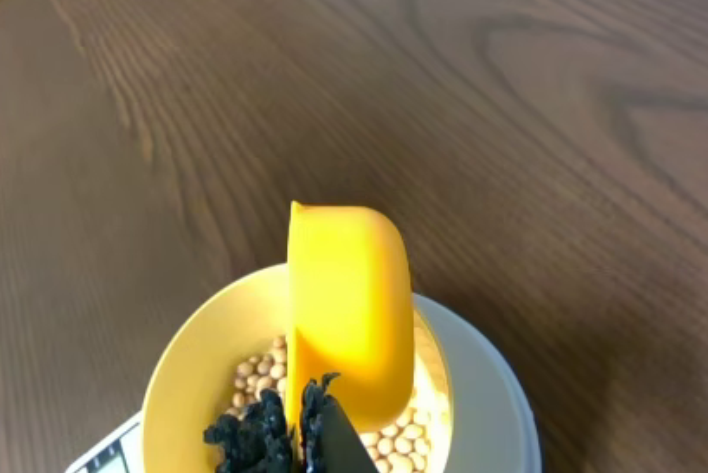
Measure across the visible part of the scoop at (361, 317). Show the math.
Physical size ~ 3.0 cm
Endpoints: (291, 317), (412, 317)
Size in pixels = 412 - 291 = 121 px
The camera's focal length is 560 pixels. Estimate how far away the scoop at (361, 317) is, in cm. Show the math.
Depth = focal length * physical size / size in pixels = 560 * 3.0 / 121 = 13.9 cm
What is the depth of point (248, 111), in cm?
43.7
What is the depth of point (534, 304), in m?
0.27
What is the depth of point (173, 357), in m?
0.23
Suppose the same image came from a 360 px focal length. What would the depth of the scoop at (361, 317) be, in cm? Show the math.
Depth = focal length * physical size / size in pixels = 360 * 3.0 / 121 = 8.9 cm
